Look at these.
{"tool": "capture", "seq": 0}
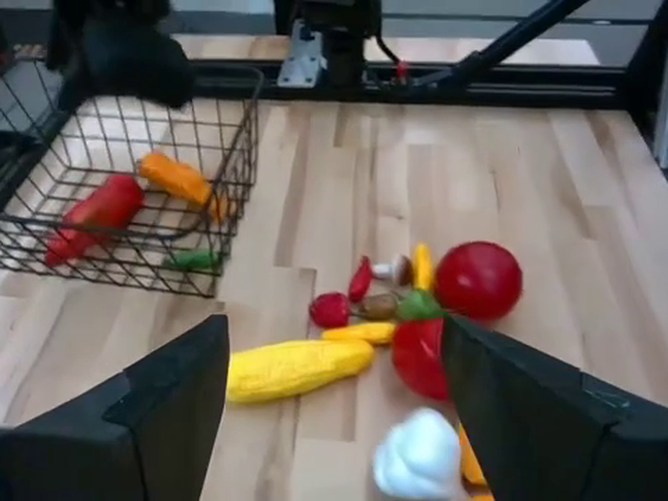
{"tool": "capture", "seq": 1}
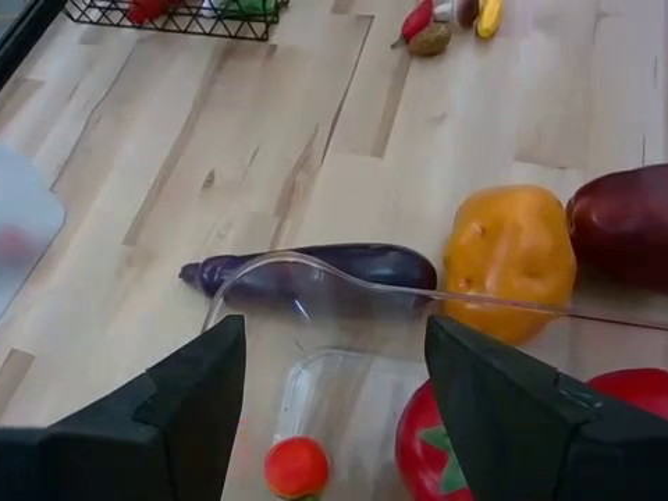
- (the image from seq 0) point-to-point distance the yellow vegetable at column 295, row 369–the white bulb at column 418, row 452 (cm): 10.2
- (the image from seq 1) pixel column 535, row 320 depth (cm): 23.1
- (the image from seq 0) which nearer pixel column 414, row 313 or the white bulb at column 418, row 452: white bulb at column 418, row 452
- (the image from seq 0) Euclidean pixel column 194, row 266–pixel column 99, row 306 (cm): 9.3
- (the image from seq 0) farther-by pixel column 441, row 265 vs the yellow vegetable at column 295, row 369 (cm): 5.1
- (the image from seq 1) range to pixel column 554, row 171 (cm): 31.5
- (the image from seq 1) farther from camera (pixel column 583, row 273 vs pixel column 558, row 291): pixel column 583, row 273
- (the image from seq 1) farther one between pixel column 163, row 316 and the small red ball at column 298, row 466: pixel column 163, row 316
